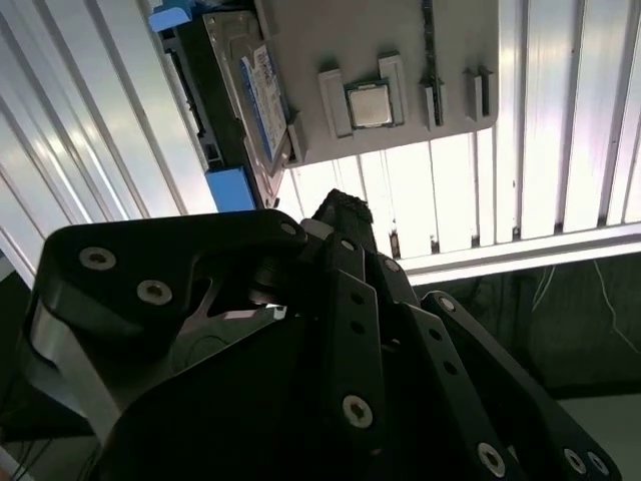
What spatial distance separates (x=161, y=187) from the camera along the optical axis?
1.258 ft

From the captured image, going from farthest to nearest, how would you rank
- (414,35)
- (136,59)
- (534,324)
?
(534,324)
(136,59)
(414,35)

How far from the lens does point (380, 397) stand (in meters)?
0.071

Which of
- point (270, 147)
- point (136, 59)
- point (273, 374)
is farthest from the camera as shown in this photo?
point (136, 59)

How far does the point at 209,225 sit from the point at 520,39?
314mm

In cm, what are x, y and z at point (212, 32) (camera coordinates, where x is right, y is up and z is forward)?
(-4.7, 9.1, 17.4)

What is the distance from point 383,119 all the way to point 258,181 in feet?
0.507

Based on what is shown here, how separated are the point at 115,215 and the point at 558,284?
58.51 inches

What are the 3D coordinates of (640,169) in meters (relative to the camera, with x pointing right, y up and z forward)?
(0.290, 0.061, 0.354)

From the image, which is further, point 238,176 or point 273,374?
point 238,176

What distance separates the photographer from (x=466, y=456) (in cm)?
6.6

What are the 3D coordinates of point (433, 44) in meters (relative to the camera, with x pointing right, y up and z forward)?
(0.085, 0.144, 0.294)

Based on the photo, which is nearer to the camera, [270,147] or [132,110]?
[270,147]

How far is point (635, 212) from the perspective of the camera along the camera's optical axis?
374 mm

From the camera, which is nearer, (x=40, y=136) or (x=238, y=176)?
(x=238, y=176)

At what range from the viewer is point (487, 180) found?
366 mm

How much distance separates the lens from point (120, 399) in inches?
2.56

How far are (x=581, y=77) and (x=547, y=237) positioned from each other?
151mm

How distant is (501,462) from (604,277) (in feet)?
5.403

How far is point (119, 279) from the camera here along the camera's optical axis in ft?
0.240

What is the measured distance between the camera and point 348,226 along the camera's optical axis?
148mm

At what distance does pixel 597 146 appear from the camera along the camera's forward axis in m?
0.345

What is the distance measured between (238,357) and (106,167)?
1.191ft
